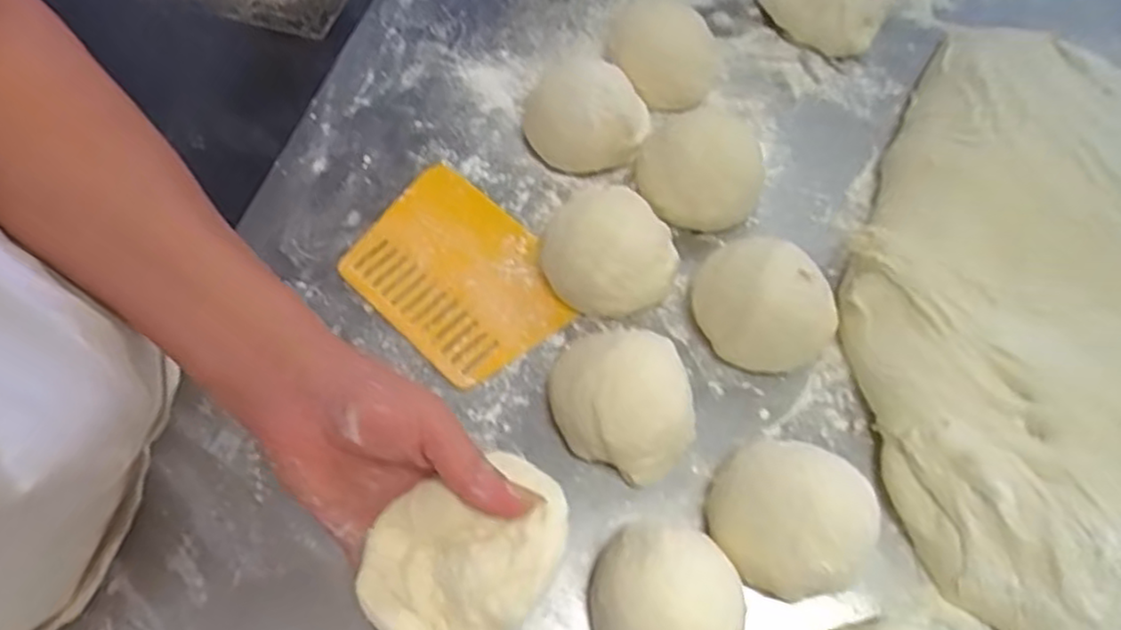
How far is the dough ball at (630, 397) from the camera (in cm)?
41.6
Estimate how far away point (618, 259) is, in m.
0.436
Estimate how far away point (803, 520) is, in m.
0.355
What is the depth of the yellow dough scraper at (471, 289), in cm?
49.2
